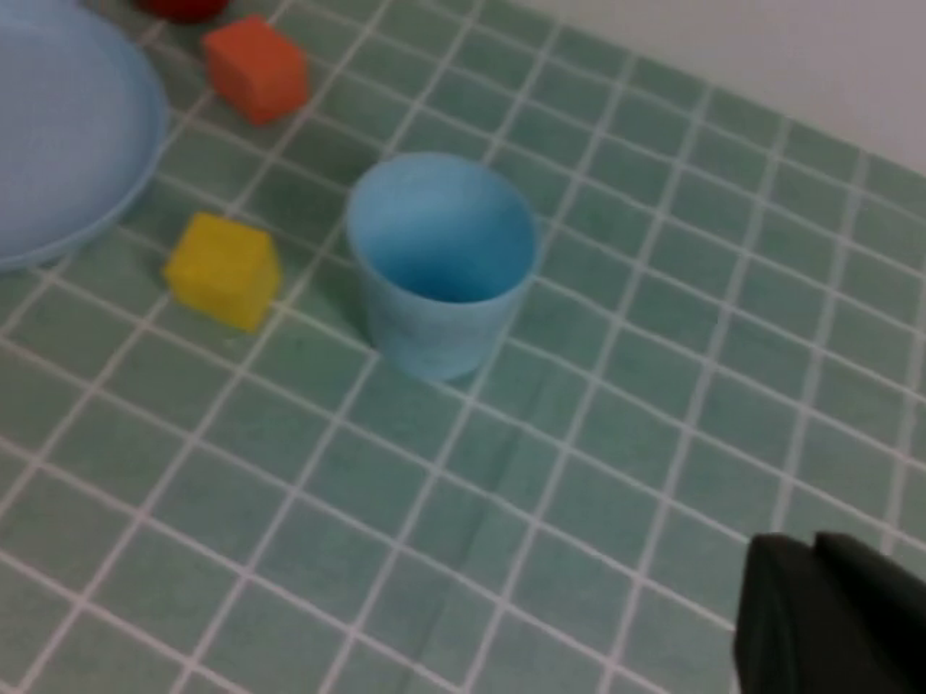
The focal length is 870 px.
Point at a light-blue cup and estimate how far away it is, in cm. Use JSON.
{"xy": [442, 265], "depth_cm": 41.2}
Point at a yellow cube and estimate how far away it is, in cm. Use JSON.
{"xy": [223, 271], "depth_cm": 37.5}
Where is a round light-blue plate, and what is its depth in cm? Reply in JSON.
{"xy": [64, 139], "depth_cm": 43.5}
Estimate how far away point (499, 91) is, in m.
0.506
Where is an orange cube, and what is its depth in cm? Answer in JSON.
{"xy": [256, 64], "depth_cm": 44.3}
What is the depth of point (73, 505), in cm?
35.4
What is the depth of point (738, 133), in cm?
51.7
